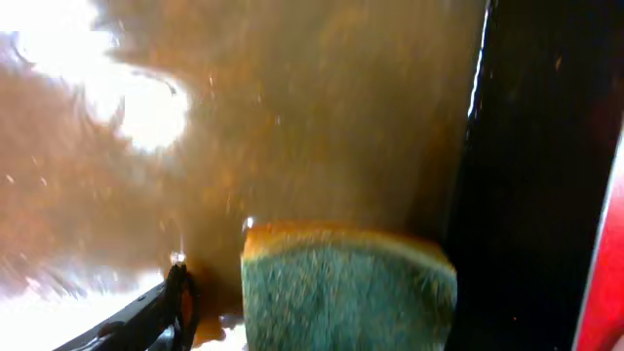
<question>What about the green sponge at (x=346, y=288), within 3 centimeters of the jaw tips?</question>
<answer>yes</answer>
